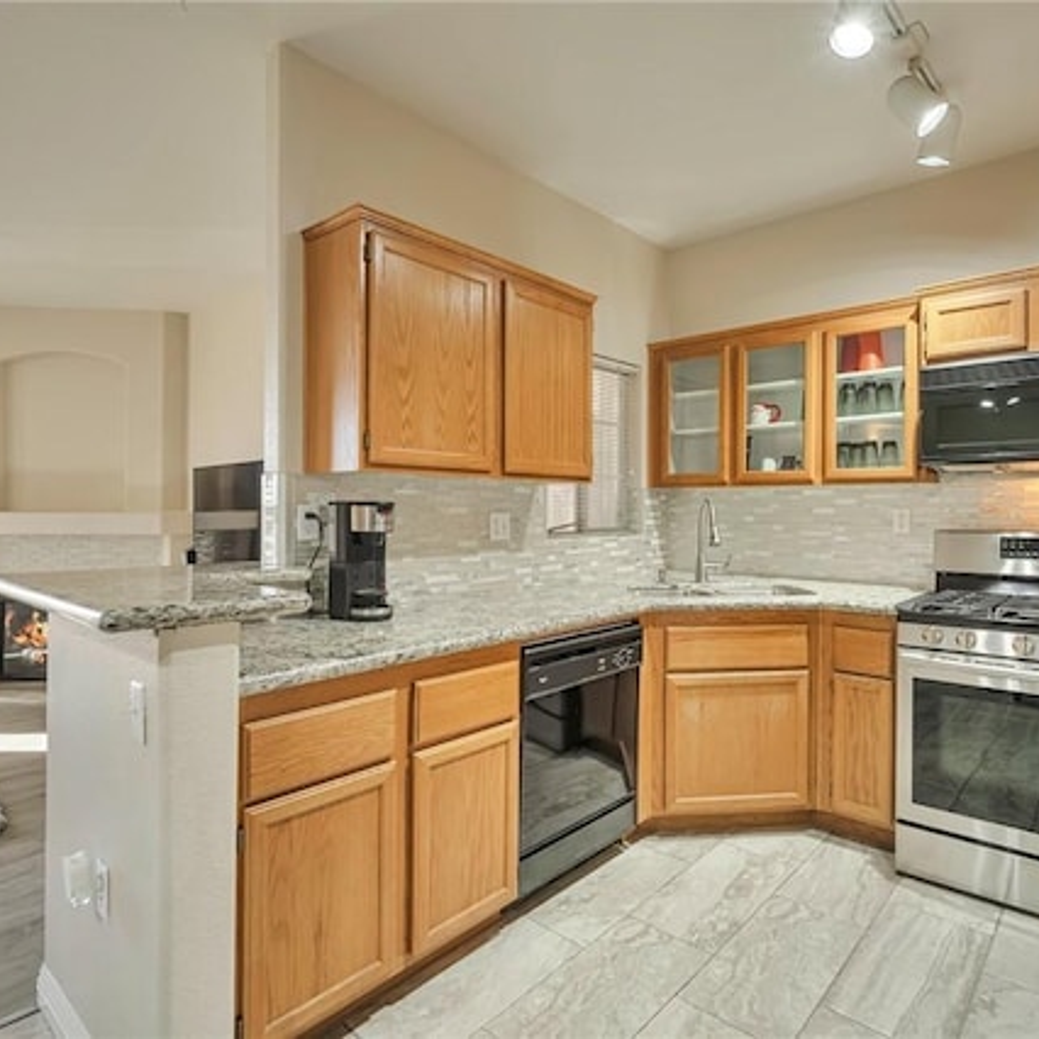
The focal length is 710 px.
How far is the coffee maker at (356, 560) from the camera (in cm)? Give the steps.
Edge pixels: (359, 500), (357, 620)
Actual span ≈ 36.0 cm
Span in the image = √((359 − 357)² + (620 − 500)²) = 120 px
Distance = focal length × actual span / span in the image = 710 × 36.0 / 120 = 213.0 cm
